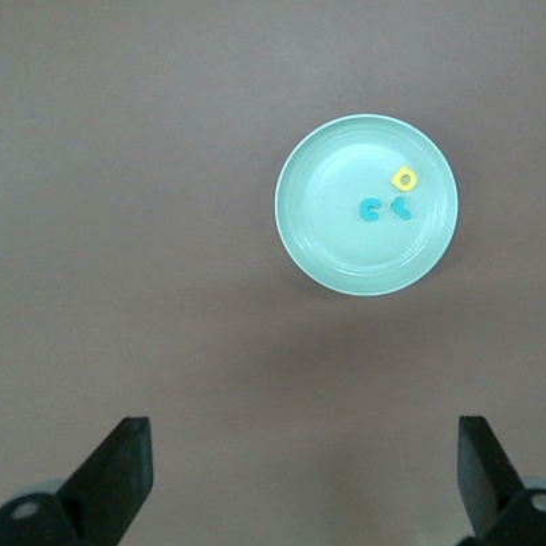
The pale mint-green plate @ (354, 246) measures 7.7 inches across.
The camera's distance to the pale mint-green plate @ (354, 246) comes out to 23.1 inches.
